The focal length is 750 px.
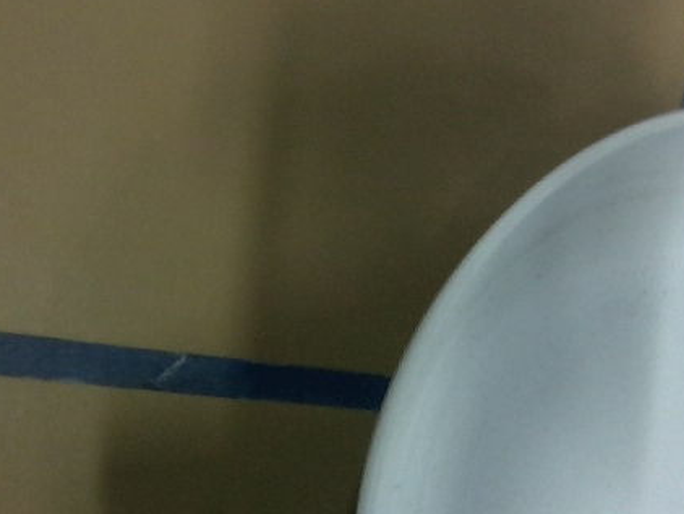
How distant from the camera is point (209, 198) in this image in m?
0.178

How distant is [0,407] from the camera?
0.538 feet

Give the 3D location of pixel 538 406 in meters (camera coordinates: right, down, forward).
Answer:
(0.054, 0.041, 0.209)

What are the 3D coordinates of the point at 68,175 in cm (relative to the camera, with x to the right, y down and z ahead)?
(-6.1, -1.8, 16.7)

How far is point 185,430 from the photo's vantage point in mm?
179

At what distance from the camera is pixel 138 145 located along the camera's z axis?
0.172 meters

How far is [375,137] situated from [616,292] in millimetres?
82

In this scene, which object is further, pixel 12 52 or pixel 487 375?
pixel 487 375

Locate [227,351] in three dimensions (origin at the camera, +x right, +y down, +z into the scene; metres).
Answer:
(-0.028, 0.023, 0.182)

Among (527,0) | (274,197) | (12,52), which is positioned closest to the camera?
(12,52)

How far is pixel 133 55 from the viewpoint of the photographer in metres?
0.170

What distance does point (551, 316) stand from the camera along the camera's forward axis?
0.208m

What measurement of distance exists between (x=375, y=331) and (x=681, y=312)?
0.304 ft

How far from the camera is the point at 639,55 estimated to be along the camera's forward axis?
219 mm

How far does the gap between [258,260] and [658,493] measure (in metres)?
0.140

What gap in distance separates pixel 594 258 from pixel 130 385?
0.415ft

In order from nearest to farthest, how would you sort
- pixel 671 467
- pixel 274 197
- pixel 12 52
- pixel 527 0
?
1. pixel 12 52
2. pixel 274 197
3. pixel 527 0
4. pixel 671 467

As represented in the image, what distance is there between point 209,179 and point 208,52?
2.9 centimetres

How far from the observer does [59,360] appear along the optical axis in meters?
0.168

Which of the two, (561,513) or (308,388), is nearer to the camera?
(308,388)

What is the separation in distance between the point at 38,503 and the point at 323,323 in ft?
0.264

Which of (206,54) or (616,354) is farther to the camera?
(616,354)

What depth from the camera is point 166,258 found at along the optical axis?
0.175m
